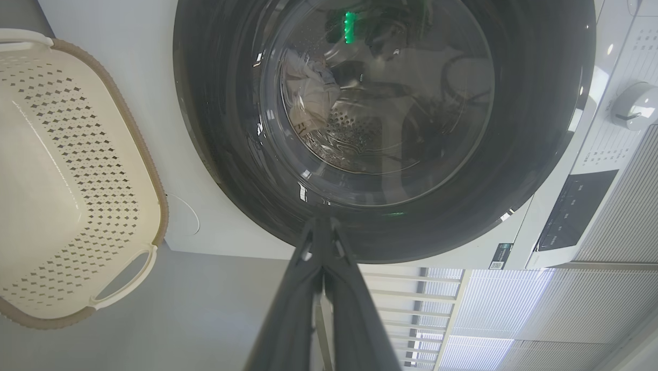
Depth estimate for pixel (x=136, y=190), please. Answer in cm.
38.4 cm.
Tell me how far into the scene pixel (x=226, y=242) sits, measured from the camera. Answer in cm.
50.9 cm.
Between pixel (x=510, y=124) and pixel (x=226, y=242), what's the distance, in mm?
490 mm.
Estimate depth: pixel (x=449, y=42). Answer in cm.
28.3 cm.
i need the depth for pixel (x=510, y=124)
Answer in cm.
28.5 cm.
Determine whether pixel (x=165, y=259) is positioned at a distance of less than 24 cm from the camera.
No.
